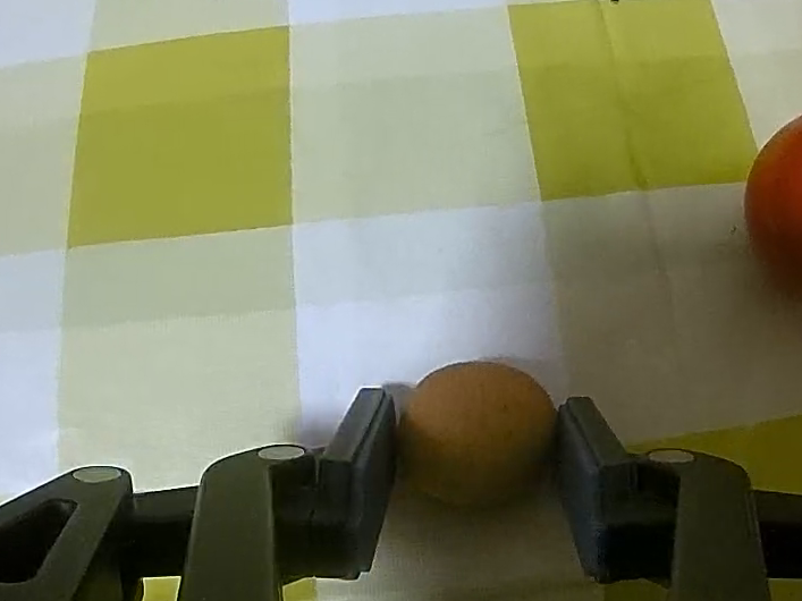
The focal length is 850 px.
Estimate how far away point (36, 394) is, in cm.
16.6
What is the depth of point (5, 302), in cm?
17.4
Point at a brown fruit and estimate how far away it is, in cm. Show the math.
Location: (474, 447)
Edge pixels: (477, 361), (477, 506)
Apparent span = 506 − 361 = 145 px
Physical span ≈ 2.6 cm
Depth = focal length × physical span ÷ apparent span = 850 × 2.6 ÷ 145 = 15.2 cm
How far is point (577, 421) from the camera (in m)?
0.14
